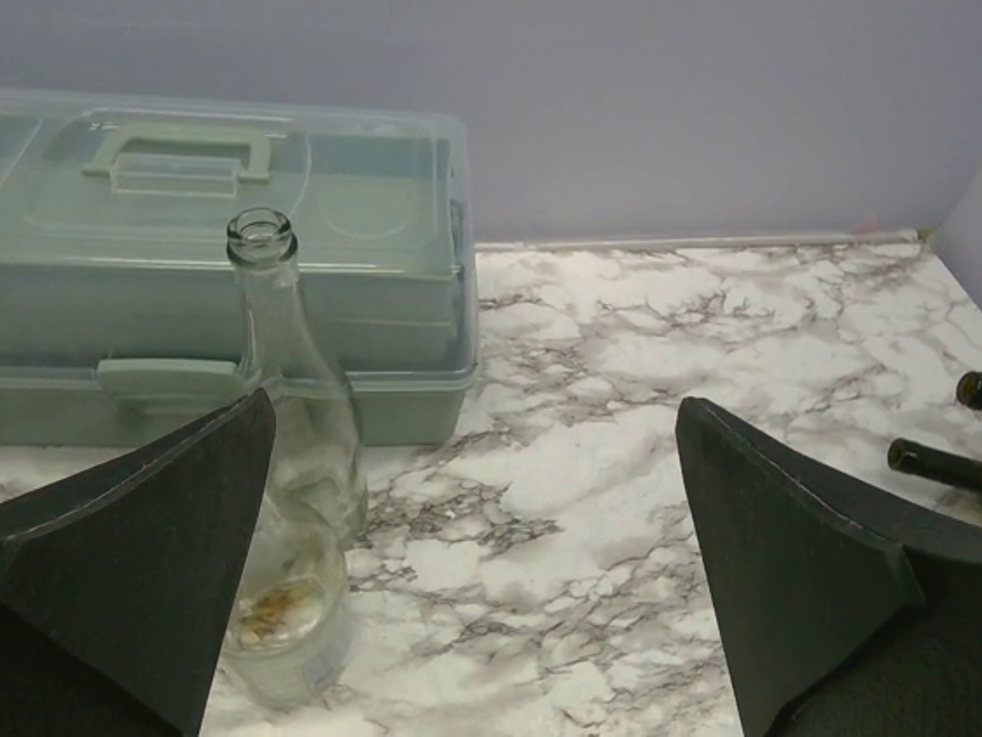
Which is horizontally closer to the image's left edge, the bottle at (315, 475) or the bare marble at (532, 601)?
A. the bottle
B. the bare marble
A. the bottle
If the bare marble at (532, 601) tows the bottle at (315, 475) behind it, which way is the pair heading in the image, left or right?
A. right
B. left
A. right
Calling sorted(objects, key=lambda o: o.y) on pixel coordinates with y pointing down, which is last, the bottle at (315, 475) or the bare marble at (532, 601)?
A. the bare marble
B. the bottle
A. the bare marble
